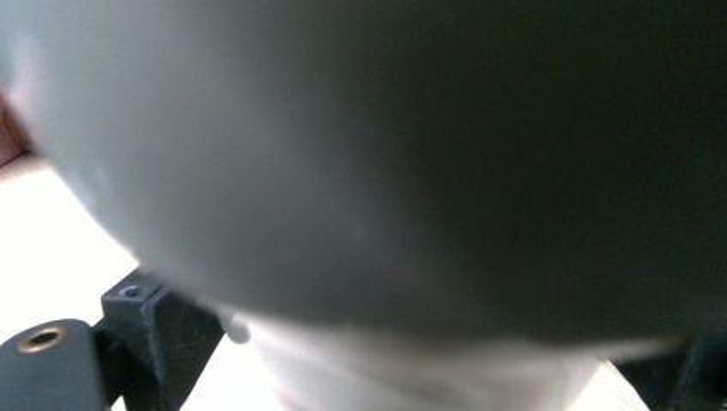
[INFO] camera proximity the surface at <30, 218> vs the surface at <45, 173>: the surface at <30, 218>
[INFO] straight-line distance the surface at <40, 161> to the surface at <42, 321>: 209 mm
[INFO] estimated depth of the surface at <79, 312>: 201 mm
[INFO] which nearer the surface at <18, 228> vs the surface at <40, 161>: the surface at <18, 228>
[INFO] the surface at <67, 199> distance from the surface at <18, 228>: 38 mm
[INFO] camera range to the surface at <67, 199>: 288 mm
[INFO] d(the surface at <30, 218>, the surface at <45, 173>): 71 mm
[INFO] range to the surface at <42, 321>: 197 mm
